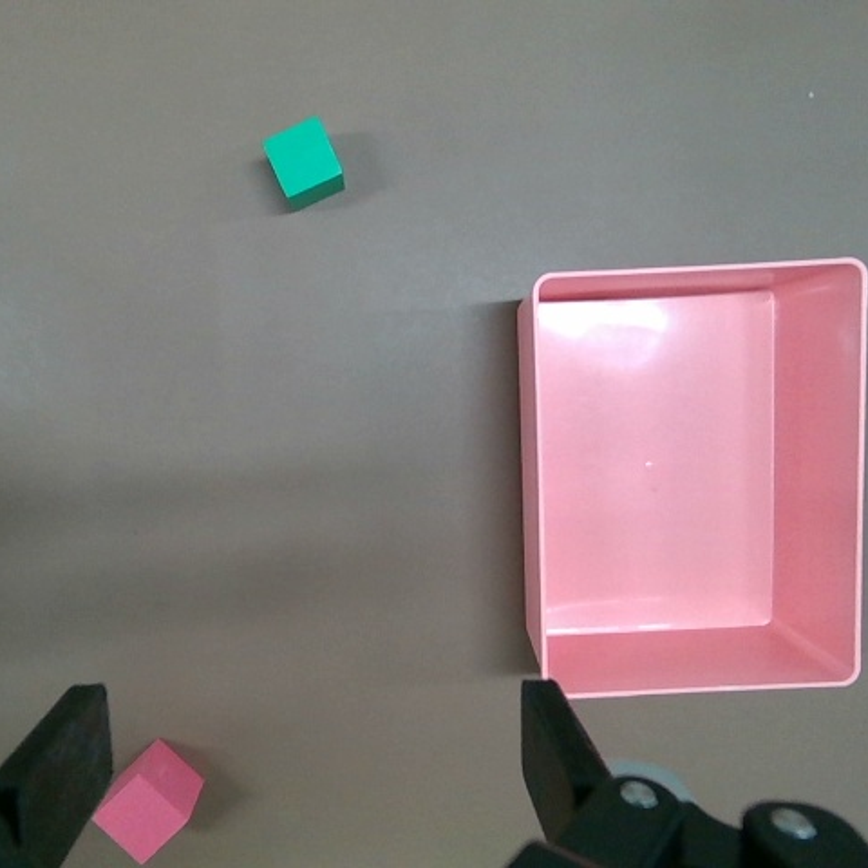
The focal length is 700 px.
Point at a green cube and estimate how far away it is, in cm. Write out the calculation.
Position in the image: (299, 152)
Opposite edges: (289, 128), (321, 199)
Size in pixels = √((321 - 289)² + (199 - 128)²) = 78 px
Actual size ≈ 6.0 cm
Distance from the camera = focal length × actual size / size in pixels = 700 × 6.0 / 78 = 53.8 cm
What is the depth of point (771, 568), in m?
0.621
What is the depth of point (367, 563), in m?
0.629
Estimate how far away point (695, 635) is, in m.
0.616
